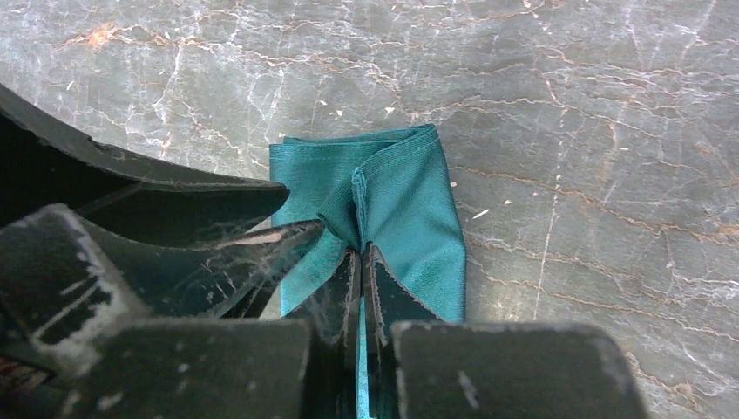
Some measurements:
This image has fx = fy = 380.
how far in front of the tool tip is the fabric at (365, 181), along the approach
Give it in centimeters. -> 2.7 centimeters along the approach axis.
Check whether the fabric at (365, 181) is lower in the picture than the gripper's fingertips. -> No.
